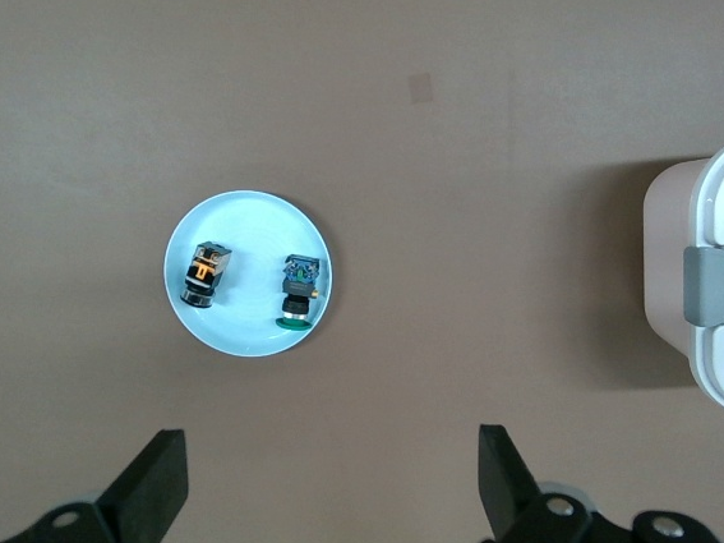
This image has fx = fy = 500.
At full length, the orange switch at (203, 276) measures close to 7.0 cm.
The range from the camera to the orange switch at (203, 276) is 52.1 cm.
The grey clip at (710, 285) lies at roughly 38.4 cm from the camera.
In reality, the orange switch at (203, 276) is 3.3 cm wide.
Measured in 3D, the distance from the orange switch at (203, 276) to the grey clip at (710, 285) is 46.2 cm.
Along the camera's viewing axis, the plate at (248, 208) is 54.4 cm out.
